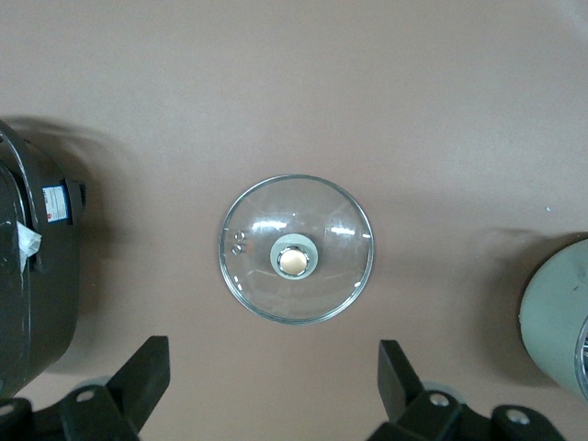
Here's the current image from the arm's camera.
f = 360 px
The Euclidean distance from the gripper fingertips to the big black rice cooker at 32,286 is 41 centimetres.
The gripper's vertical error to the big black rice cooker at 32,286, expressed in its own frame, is 4 centimetres down.
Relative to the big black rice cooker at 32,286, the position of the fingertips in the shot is lower.
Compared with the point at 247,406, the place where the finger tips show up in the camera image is higher.
